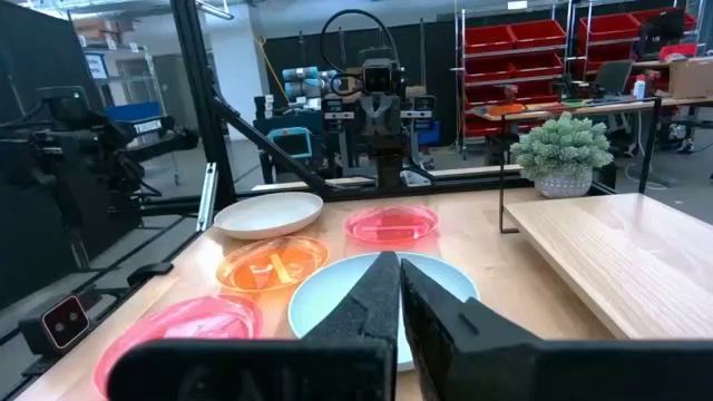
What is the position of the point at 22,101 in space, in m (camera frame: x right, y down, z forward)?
(-2.088, -0.632, 2.222)

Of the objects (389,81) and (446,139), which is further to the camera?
(446,139)

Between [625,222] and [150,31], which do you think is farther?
[150,31]

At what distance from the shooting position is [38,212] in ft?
7.590

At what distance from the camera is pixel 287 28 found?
440.9cm

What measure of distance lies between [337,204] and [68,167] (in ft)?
1.603

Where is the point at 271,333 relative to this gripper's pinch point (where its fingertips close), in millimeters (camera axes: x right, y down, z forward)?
(-101, 117, 264)

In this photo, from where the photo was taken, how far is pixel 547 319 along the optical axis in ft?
1.163

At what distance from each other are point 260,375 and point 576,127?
2.255ft

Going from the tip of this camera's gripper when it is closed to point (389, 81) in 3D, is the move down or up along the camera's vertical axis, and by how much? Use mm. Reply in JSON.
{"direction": "up", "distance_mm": 211}

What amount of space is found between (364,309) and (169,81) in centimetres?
487.8

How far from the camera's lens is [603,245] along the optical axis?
388 mm

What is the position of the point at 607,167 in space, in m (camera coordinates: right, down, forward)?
(0.453, -0.065, 0.647)

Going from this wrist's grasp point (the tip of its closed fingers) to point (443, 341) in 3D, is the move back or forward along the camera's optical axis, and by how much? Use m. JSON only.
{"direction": "back", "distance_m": 0.046}

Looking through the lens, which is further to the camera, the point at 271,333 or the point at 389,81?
the point at 389,81

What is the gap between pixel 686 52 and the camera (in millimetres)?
2960

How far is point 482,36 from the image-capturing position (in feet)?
13.020

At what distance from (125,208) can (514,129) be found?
2.933m

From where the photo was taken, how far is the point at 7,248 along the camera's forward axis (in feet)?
6.888

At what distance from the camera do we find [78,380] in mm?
335

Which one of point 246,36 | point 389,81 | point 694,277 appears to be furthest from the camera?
point 246,36

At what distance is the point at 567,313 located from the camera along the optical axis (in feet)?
1.182

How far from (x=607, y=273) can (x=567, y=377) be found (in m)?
0.378

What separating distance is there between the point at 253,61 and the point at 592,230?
4949 millimetres

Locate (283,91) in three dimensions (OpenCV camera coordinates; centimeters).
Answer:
(-60.9, -91.4, 294.7)

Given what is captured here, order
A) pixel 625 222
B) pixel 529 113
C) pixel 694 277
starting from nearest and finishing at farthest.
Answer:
pixel 694 277, pixel 625 222, pixel 529 113

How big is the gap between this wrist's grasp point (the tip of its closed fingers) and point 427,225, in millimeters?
491
